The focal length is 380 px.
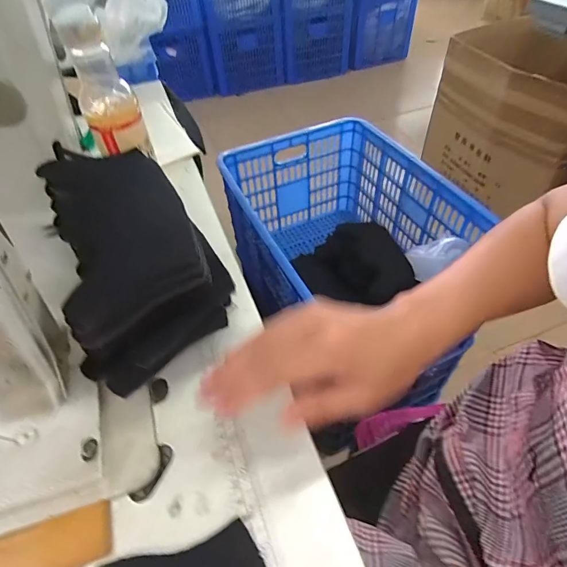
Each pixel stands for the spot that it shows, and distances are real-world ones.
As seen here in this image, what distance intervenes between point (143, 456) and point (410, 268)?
0.635 metres

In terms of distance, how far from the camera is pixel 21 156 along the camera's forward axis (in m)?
0.415

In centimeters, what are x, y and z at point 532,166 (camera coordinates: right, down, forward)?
(85.1, -39.9, 128.3)

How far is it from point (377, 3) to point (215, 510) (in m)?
2.759

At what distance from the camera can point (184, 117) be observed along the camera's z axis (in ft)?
2.363

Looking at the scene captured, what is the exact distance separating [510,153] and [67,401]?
4.920ft

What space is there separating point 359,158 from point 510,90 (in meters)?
0.582

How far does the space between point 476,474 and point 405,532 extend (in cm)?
10.9

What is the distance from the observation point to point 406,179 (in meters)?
0.878

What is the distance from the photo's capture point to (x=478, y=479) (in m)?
0.309

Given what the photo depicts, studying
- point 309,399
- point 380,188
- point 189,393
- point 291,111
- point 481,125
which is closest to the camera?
point 309,399

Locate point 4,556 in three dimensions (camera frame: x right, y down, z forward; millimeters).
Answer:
(-180, 177, 243)

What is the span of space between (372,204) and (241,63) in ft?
5.841

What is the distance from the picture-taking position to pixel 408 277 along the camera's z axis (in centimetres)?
77.6

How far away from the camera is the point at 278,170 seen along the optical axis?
3.218ft

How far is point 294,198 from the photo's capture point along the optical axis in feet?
3.489

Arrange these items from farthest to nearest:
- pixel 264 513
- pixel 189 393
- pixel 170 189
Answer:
pixel 170 189
pixel 189 393
pixel 264 513

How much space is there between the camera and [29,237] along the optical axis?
1.357ft

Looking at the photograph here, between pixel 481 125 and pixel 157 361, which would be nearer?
pixel 157 361

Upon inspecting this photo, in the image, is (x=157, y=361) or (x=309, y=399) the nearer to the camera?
(x=309, y=399)

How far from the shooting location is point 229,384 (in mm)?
240

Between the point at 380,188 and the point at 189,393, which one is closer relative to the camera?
the point at 189,393

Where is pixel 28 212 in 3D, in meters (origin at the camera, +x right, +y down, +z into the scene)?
(-0.294, -0.082, 0.433)
